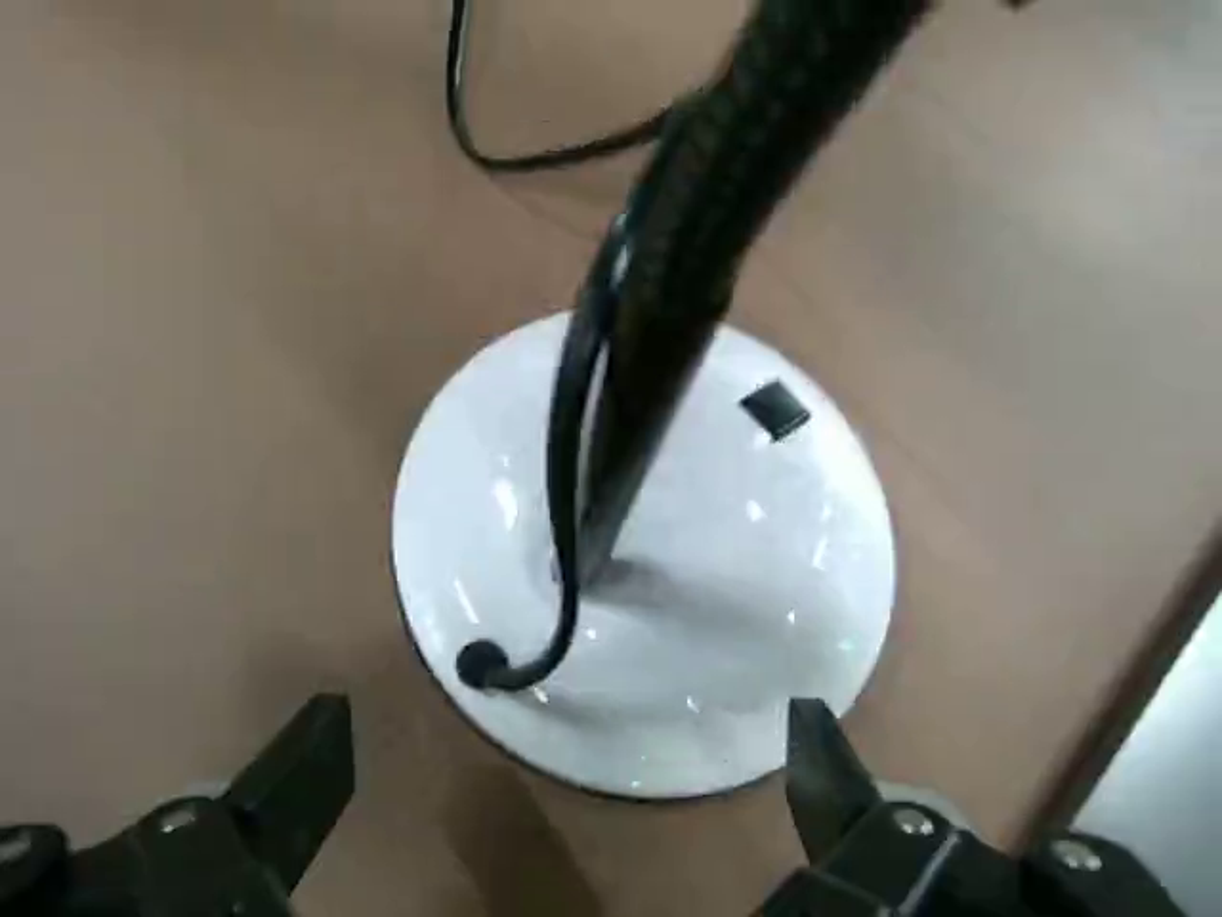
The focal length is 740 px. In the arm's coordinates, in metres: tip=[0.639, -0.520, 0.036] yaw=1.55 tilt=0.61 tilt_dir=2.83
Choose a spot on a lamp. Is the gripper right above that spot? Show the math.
Lamp: pixel (575, 767)
Spot straight below the gripper: (561, 724)
Error right in the image ≈ 0.004 m
Error up in the image ≈ -0.010 m
Image right, in the arm's axes = (cos(yaw), sin(yaw)) = (cos(1.55), sin(1.55)) = (0.021, 1.000)
Image up, in the arm's axes = (-sin(yaw), cos(yaw)) = (-1.000, 0.021)
Move = error right × image right + error up × image up = 0.004 × (0.021, 1.000) + (-0.010) × (-1.000, 0.021) = (0.010, 0.004) m
Target = tip + move = (0.639, -0.520) + (0.010, 0.004) = (0.649, -0.516) m
Length of the move = √(0.010² + 0.004²) = 0.011 m
Lined up (within 0.02 m)? 0.011 < 0.02, so yes
